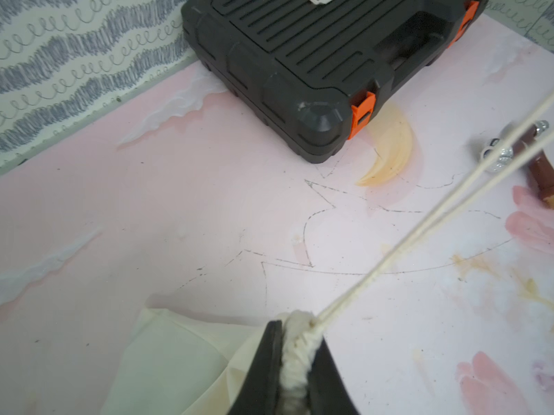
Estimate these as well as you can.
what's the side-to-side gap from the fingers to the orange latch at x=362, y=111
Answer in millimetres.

80 mm to the right

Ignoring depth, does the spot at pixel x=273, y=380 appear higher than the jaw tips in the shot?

no

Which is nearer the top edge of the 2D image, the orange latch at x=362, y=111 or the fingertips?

the orange latch at x=362, y=111

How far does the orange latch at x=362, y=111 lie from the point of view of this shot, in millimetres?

roughly 264 mm

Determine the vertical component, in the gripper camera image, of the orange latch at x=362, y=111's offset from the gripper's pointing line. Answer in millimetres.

55 mm up

